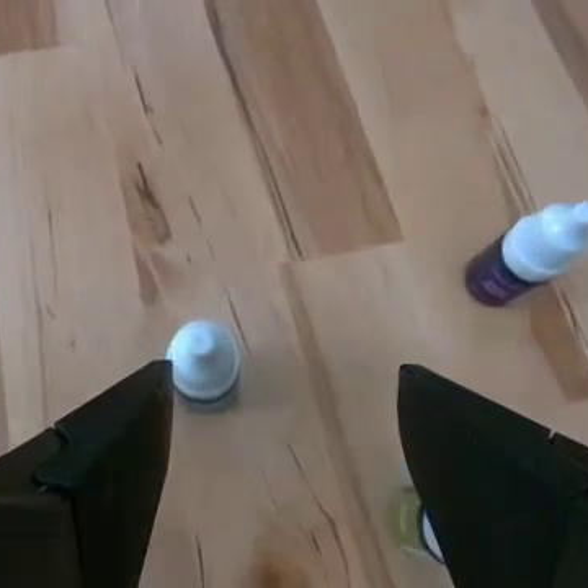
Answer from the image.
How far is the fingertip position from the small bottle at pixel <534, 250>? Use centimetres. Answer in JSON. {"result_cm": 8.0}
